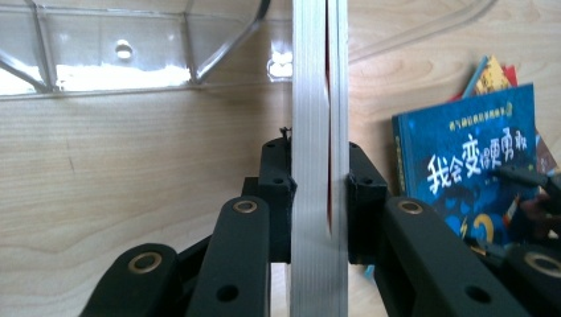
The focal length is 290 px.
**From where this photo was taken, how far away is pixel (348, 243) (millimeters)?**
I'd estimate 85 millimeters.

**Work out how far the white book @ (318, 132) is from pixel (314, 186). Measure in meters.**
~0.016 meters

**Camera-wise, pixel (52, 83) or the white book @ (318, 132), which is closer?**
I'd say the white book @ (318, 132).

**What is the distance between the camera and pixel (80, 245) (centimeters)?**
The depth is 17.0 centimeters.

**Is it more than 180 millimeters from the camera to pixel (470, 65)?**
yes

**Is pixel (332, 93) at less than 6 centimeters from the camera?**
no

